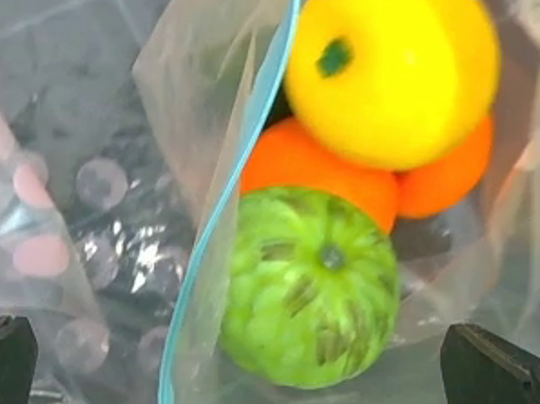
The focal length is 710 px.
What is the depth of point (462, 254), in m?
0.38
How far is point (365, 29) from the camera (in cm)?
24.6
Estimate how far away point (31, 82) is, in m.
0.36
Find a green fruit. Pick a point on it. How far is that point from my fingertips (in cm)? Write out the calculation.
Where the fingertips would meet: at (237, 339), depth ≈ 14.9 cm
Green fruit: at (314, 288), depth ≈ 23.0 cm
Forward = object depth - fingertip depth = 23.0 - 14.9 = 8.1 cm
Right of the fingertips ≈ 2.3 cm
Down from the fingertips ≈ -0.6 cm
Distance = √(forward² + right² + down²) = √(8.1² + 2.3² + (-0.6)²) = 8.4 cm
